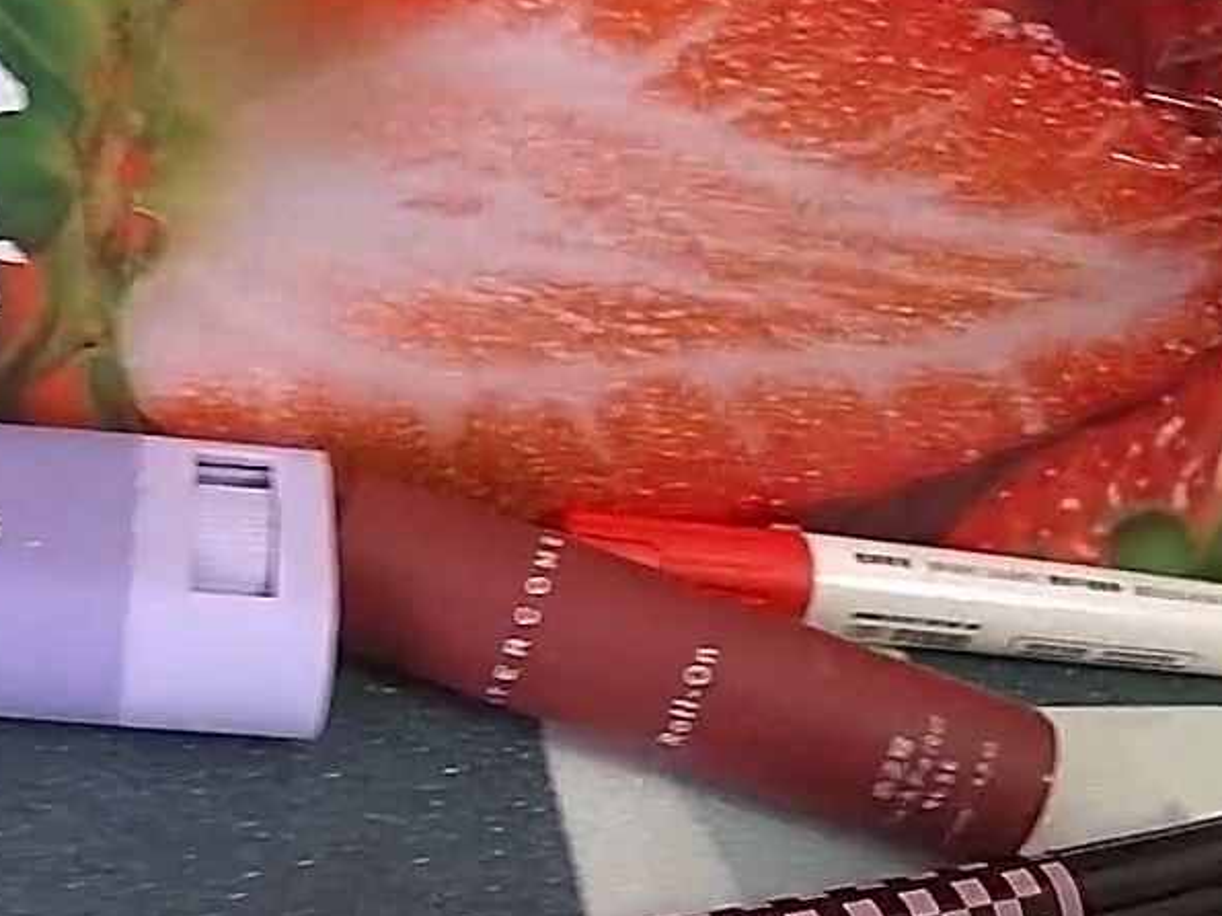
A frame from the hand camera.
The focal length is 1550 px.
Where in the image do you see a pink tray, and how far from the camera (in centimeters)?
Not visible.
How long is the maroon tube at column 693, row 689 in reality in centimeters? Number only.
10.0
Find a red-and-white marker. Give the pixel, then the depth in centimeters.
column 1003, row 604, 23.7 cm
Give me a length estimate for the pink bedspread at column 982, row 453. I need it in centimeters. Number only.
Pink bedspread not found.
